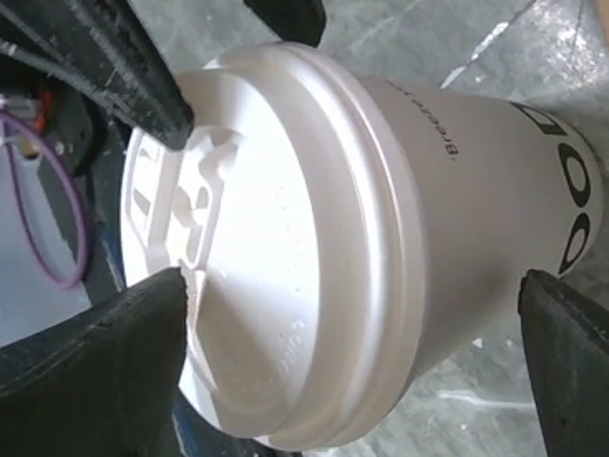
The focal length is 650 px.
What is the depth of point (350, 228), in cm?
11.5
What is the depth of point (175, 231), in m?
0.146
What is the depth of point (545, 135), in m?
0.179
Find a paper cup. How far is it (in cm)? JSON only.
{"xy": [352, 223], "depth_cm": 11.5}
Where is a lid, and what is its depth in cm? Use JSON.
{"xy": [282, 215], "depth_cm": 11.9}
